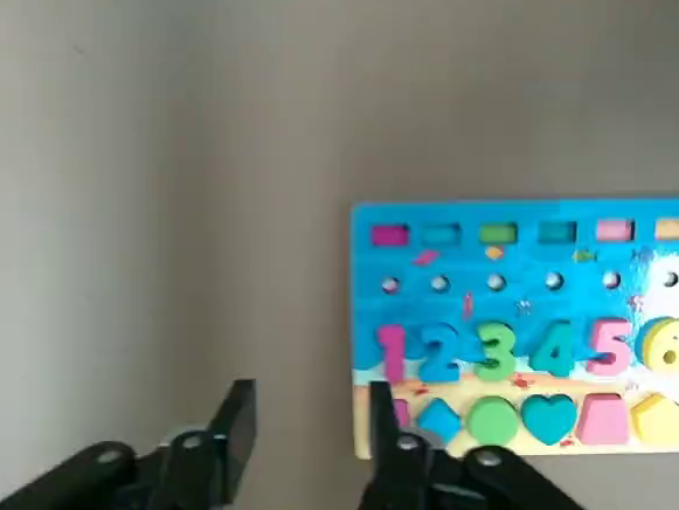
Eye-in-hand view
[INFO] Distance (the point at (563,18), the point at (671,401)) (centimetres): 26.4
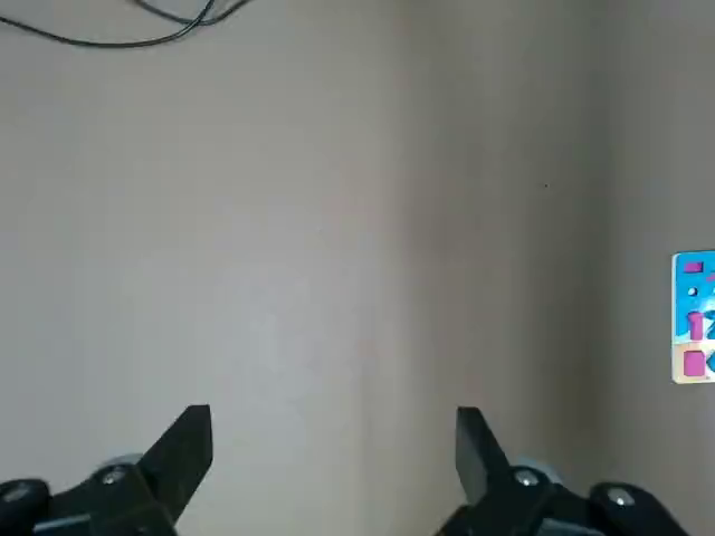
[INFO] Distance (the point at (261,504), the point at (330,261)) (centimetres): 35.5
